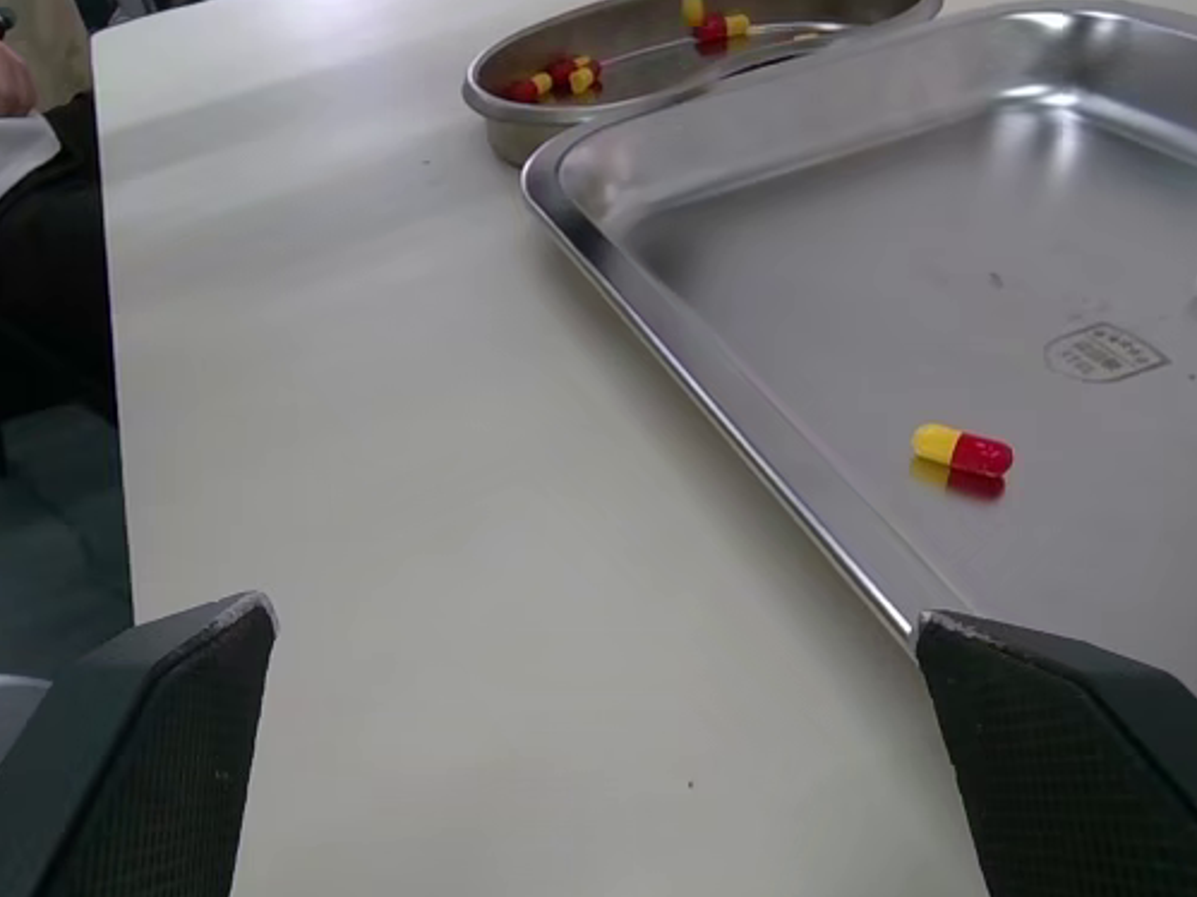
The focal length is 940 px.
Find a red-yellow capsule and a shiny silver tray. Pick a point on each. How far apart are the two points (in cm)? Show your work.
Red-yellow capsule: pixel (943, 444), depth ≈ 19.1 cm
Shiny silver tray: pixel (948, 221), depth ≈ 26.6 cm
Offset in the image plane ≈ 8.3 cm
Depth offset = 26.6 − 19.1 = 7.5 cm
Distance = √(offset in the image plane² + depth offset²) = √(8.3² + 7.5²) = 11.2 cm
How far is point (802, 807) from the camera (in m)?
0.149
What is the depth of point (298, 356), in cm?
26.7
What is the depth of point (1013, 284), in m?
0.241
